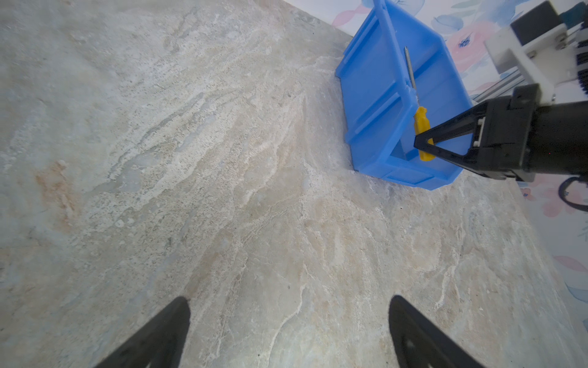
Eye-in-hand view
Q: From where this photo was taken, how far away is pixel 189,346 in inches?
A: 6.4 in
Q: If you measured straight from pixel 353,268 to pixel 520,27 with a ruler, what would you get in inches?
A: 11.2 in
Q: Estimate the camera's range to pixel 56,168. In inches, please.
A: 6.6 in
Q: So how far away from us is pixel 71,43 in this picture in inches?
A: 8.1 in
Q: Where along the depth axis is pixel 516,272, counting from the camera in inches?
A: 15.4 in
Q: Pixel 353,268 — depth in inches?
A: 9.8 in
